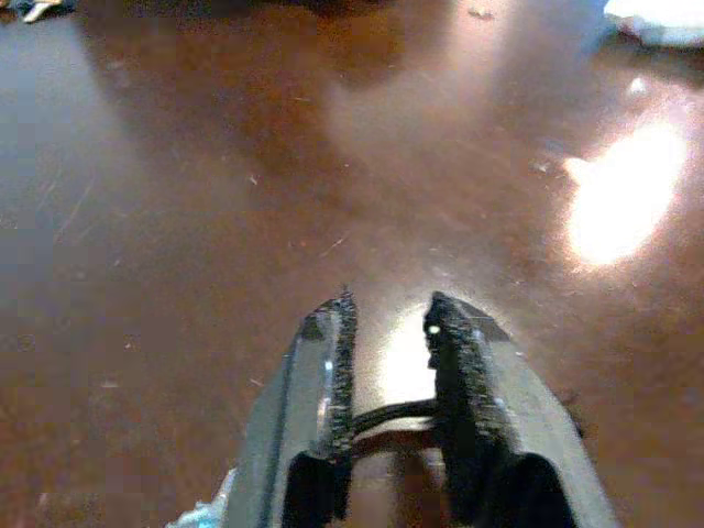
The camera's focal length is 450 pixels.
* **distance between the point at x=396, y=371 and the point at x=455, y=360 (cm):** 4
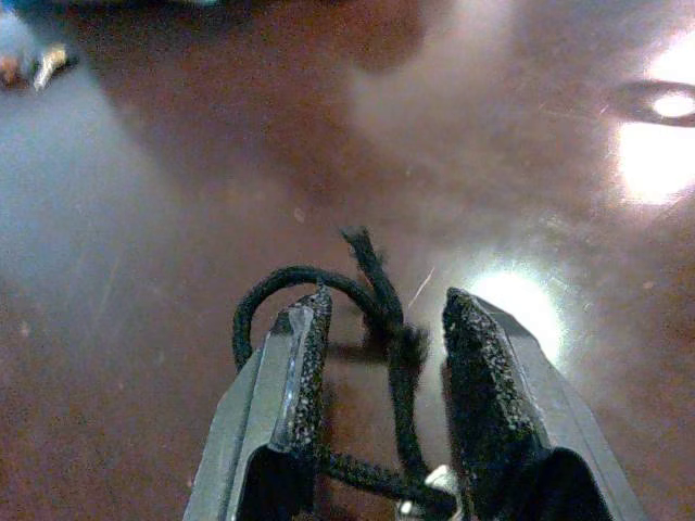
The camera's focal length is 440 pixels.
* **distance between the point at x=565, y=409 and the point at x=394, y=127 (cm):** 14
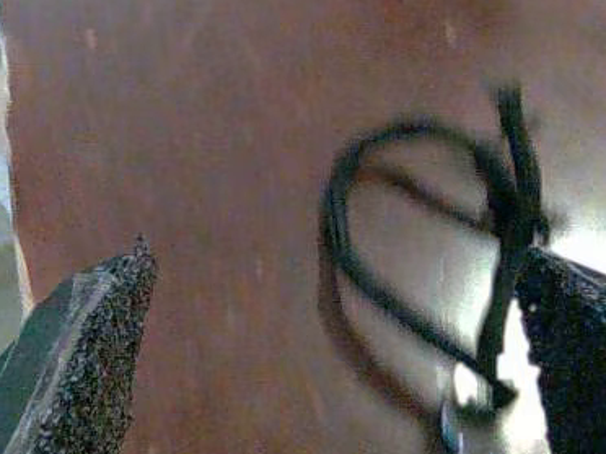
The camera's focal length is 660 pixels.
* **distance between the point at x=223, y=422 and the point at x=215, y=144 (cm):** 7
